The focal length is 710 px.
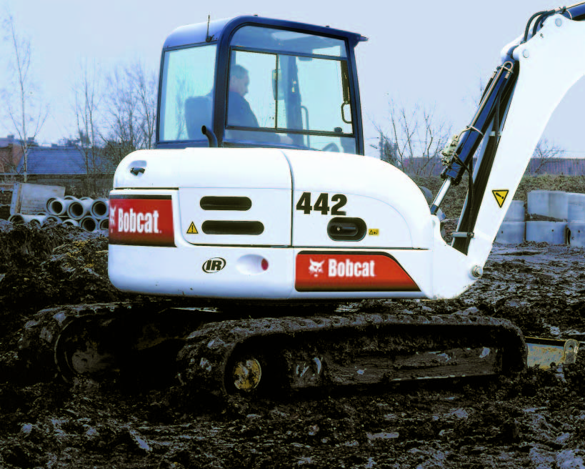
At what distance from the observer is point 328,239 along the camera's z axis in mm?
4637

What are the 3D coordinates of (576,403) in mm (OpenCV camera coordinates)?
(1976, 1174, 4957)

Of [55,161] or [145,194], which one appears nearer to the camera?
[145,194]

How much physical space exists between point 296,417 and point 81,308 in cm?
209

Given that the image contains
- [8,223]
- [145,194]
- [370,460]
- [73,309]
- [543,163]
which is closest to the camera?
[370,460]

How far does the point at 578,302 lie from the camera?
10.1m

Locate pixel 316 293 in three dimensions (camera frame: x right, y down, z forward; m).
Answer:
(0.16, 0.39, 4.66)

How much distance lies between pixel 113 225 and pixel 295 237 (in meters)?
1.35

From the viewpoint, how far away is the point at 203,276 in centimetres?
457

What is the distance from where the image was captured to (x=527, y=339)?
5.81 metres

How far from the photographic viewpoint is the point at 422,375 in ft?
16.7

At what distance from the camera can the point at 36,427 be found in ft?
14.2

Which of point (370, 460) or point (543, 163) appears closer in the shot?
point (370, 460)

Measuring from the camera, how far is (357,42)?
5461 mm

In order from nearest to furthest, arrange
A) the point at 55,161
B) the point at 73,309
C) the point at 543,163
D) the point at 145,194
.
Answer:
1. the point at 145,194
2. the point at 73,309
3. the point at 543,163
4. the point at 55,161

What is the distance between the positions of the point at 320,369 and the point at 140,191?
169 centimetres

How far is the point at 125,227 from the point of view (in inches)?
191

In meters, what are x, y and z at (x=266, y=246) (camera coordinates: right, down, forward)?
(-0.16, 0.08, 4.55)

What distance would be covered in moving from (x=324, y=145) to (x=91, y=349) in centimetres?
246

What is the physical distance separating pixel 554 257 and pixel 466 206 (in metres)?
12.3

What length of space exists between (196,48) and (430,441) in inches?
125

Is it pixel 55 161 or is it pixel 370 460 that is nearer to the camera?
pixel 370 460

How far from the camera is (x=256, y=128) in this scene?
16.4 feet
